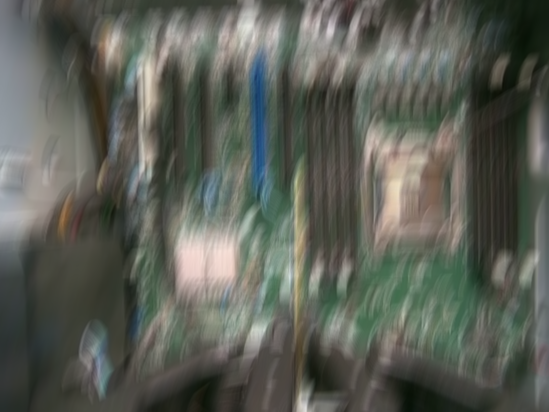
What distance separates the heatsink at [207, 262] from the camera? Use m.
Approx. 0.256m.

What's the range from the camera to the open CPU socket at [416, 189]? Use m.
Approx. 0.260m.

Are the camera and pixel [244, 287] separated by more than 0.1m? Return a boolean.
True

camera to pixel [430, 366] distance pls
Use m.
Approx. 0.090m.

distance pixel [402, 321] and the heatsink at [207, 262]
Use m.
Approx. 0.160m.

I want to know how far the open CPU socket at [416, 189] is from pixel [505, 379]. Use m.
Approx. 0.181m.

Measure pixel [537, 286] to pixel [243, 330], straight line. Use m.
Approx. 0.230m.

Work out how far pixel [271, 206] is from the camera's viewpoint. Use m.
Approx. 0.262m.

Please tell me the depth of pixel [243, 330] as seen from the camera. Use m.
Approx. 0.264m.

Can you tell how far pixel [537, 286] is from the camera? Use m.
Approx. 0.259m.

